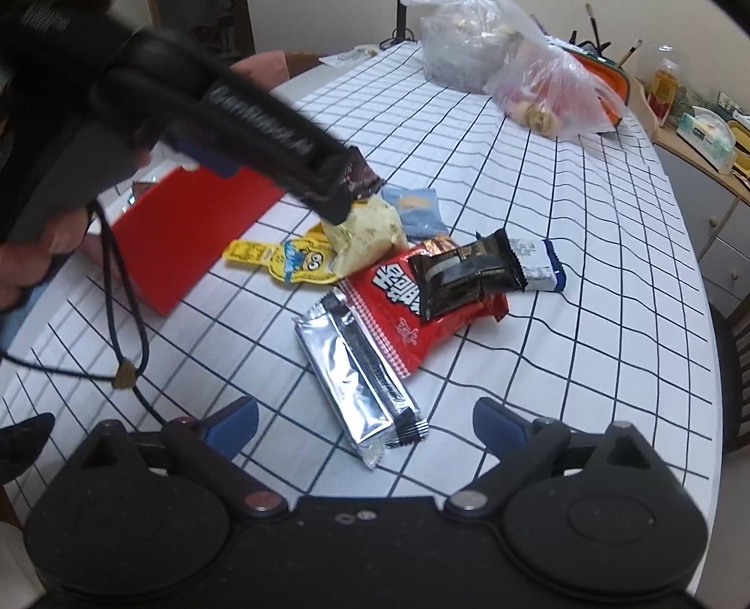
Do you know how wide the silver packet is? Answer: It measures about 1.8 in.
How far away from the viewer does the silver packet sit? Answer: The camera is 8.9 in from the silver packet.
